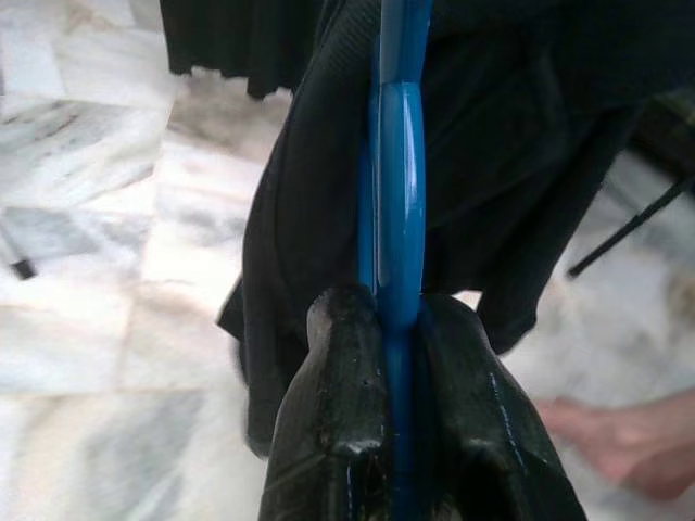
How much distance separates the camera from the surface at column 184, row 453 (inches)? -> 26.3
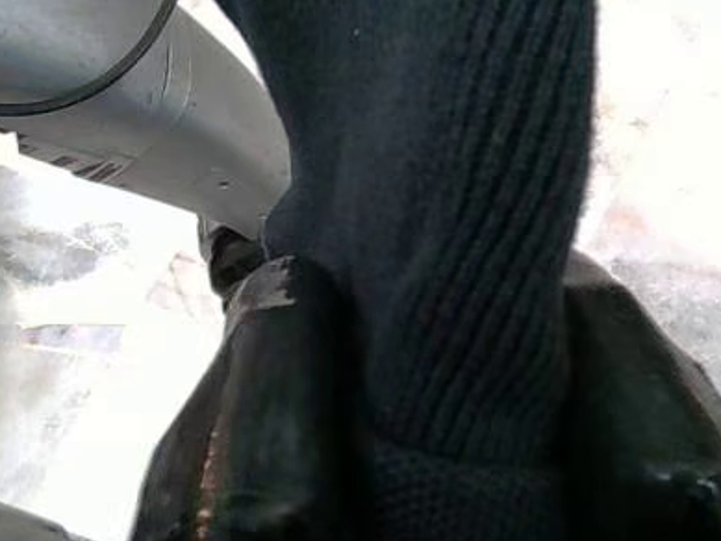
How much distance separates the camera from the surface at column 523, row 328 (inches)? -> 2.4
